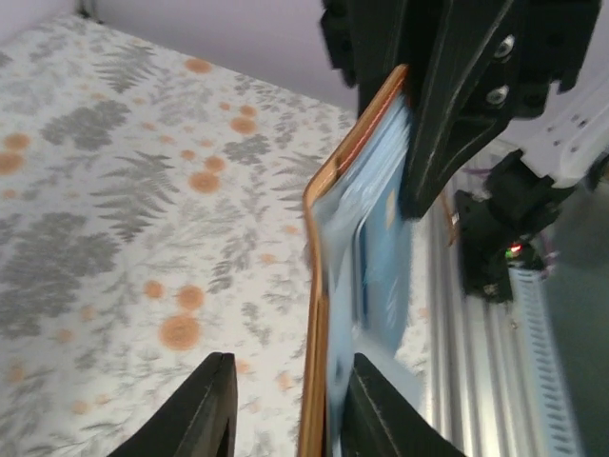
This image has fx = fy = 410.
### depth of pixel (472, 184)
approximately 69.5 cm

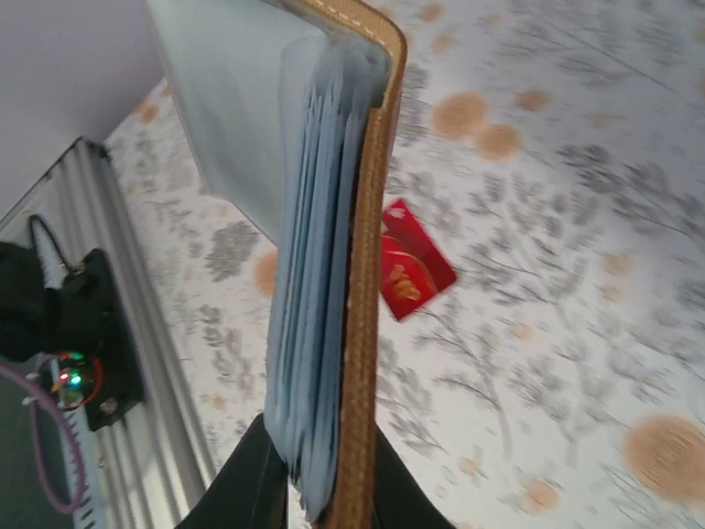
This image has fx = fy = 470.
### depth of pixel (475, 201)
approximately 34.6 cm

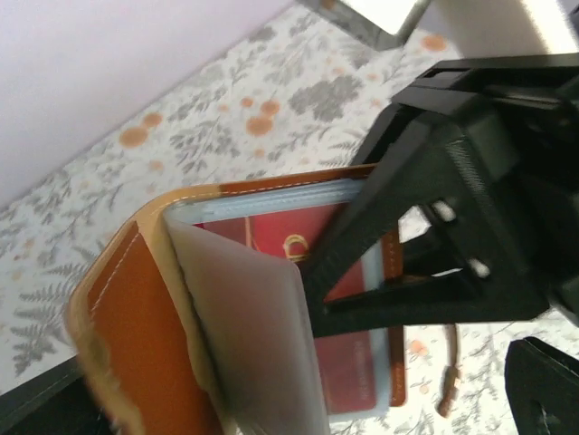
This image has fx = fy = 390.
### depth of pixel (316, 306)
approximately 12.8 cm

